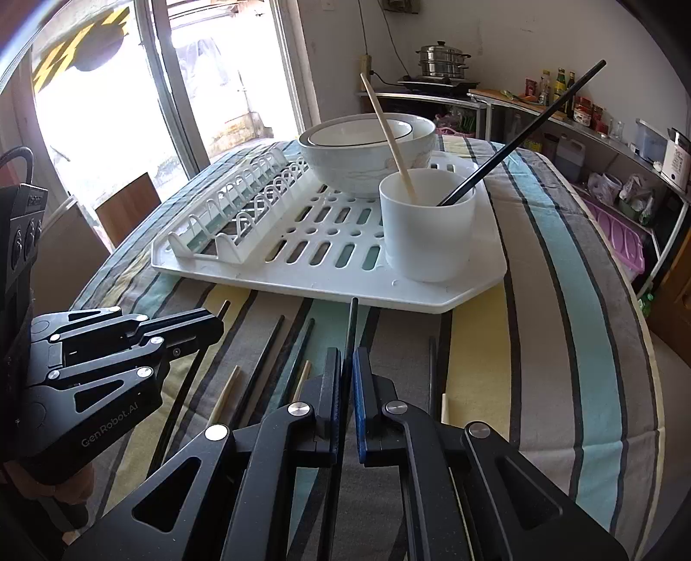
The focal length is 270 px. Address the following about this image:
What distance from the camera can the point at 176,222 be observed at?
31.5 centimetres

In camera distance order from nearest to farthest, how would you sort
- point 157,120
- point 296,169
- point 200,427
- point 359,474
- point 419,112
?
point 359,474, point 200,427, point 296,169, point 157,120, point 419,112

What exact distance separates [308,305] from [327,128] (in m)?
0.234

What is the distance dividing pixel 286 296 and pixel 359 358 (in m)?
0.116

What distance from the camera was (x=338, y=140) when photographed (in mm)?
286

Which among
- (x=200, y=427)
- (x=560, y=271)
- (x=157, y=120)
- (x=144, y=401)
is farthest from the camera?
(x=157, y=120)

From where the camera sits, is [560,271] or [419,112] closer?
[560,271]

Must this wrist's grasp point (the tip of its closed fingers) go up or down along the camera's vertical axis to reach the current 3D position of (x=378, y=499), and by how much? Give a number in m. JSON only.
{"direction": "down", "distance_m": 0.073}

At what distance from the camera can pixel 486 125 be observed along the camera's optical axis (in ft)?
2.923

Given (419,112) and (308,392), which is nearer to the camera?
(308,392)

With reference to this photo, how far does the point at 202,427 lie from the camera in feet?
0.467

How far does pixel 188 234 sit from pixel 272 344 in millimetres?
185

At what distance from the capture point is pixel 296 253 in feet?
0.778

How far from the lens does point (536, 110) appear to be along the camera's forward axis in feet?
2.132

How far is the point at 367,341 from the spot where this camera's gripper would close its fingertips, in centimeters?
4.6

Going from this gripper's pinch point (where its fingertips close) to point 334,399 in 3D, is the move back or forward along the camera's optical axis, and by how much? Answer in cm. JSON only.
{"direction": "back", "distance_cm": 4.3}

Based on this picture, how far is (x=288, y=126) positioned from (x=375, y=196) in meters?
1.437

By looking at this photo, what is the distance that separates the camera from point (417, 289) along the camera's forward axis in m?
0.179

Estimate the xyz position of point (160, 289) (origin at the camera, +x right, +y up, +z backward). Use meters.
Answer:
(-0.203, 0.000, -0.246)

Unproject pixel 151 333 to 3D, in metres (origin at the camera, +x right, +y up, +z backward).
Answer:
(-0.102, -0.023, -0.113)

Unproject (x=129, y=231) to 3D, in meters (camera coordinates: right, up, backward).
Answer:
(-0.909, 0.249, -0.837)

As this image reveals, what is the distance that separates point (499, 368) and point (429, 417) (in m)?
0.102

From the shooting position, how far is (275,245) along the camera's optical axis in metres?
0.249

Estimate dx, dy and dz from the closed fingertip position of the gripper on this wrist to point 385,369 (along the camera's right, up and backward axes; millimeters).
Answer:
(25, -13, -29)

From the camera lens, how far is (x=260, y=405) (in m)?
0.151

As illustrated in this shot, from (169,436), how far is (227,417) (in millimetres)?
54

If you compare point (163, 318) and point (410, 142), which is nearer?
point (163, 318)
